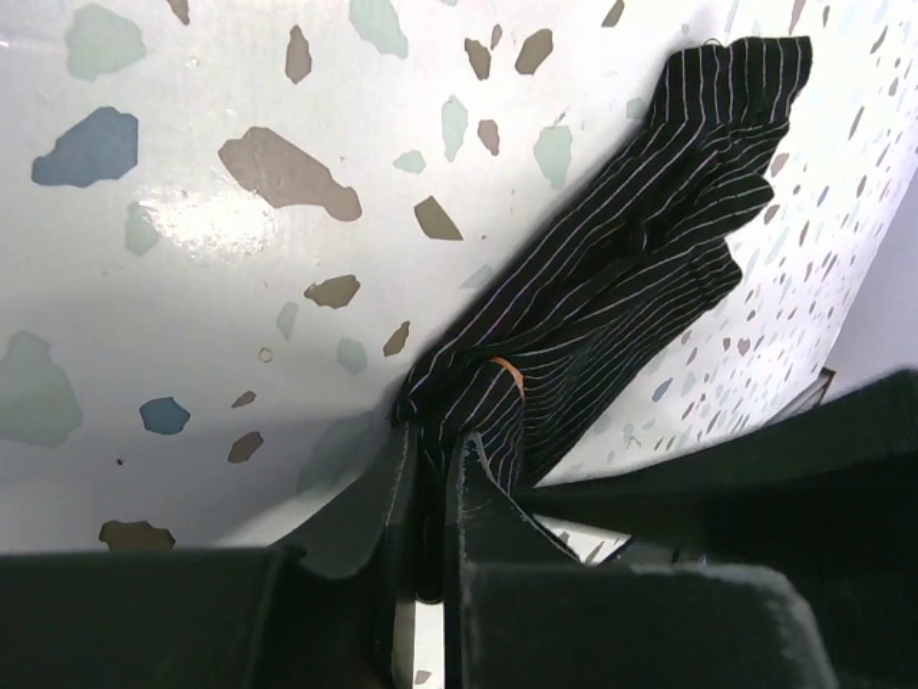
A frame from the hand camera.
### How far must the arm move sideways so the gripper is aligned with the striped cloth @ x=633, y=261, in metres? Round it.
right 0.06 metres

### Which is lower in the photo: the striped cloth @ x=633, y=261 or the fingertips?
the fingertips

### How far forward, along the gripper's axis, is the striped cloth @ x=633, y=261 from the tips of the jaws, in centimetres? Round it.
6 centimetres

